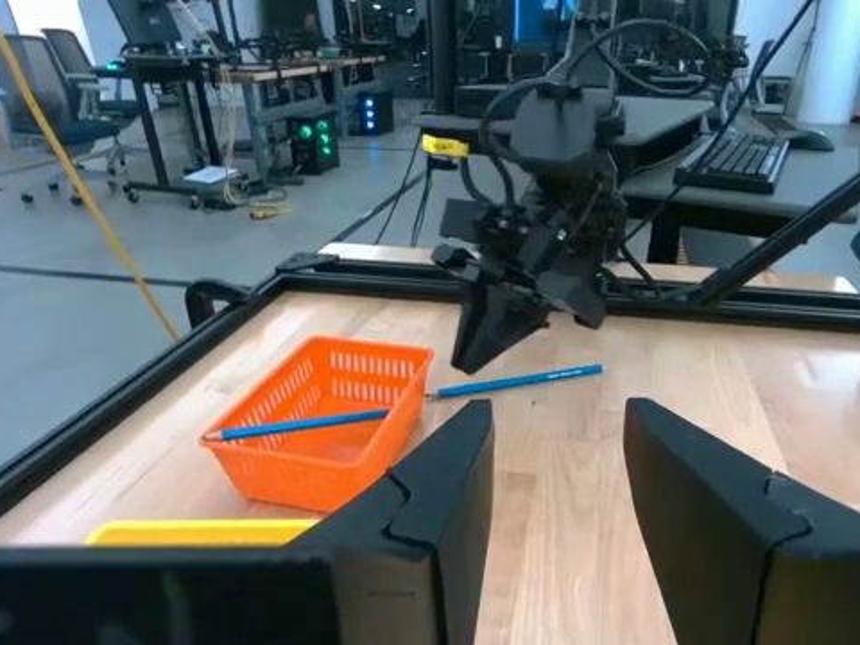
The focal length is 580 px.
With 290 mm more along my pointing direction, would I still be short of the blue pen at (572, 373)? (Y/N)
Y
How far do the arm's fingertips sit from the yellow basket at (174, 531)? Roughly is fine.
290 mm
what correction lines the end effector up with the orange basket at (305, 468)? horizontal and vertical
Roughly is fine.
left by 141 mm, down by 152 mm
The blue pen at (572, 373) is to the right of the end effector, true? (Y/N)
Y
what's the forward distance to the orange basket at (305, 468) from the fingertips along the tool axis
Roughly is fine.
214 mm
